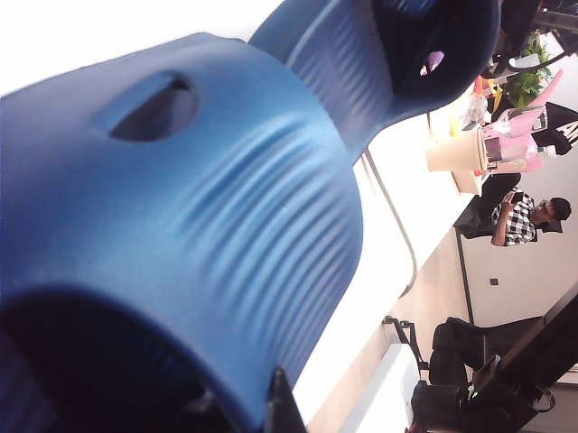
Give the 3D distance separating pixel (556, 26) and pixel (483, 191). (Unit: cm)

280.9 cm

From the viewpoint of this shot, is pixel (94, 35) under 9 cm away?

no

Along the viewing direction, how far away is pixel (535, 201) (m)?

3.293 m

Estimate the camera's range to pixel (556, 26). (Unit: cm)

33.2 cm

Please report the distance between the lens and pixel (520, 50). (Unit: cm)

34.1 cm

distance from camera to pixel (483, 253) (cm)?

391.6 cm

